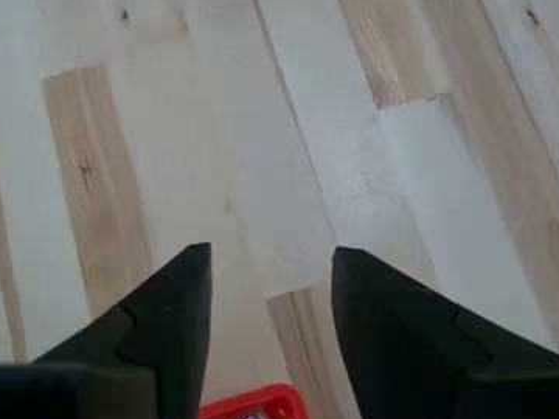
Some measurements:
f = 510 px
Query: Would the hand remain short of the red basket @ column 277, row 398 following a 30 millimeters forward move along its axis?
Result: yes
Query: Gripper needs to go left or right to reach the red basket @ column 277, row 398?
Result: right
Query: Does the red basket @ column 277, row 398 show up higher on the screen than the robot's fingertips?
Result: no
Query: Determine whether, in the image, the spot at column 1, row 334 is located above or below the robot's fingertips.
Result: below
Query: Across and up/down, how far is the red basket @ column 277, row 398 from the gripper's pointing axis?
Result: right by 10 millimeters / down by 101 millimeters
